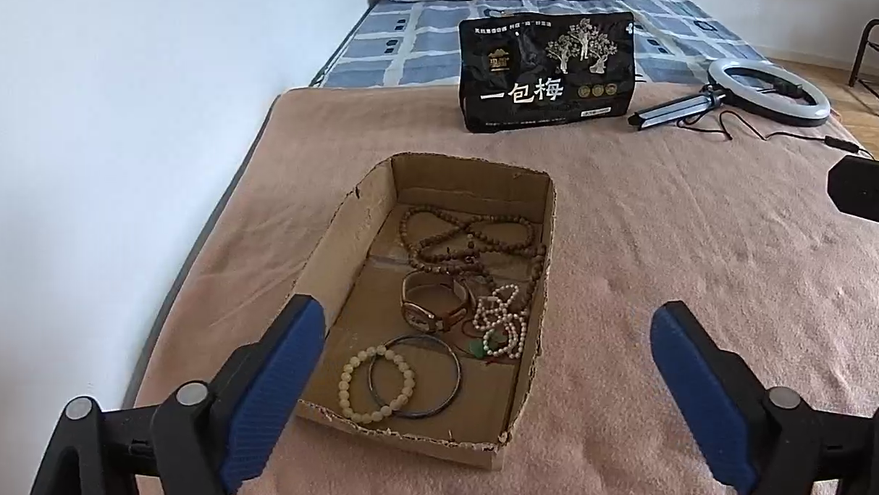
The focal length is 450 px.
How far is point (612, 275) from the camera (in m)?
0.390
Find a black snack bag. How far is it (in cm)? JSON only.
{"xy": [531, 69], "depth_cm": 55.8}
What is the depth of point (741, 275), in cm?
37.7
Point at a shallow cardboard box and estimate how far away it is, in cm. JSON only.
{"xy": [358, 265], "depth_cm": 38.9}
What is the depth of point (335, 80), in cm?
75.6
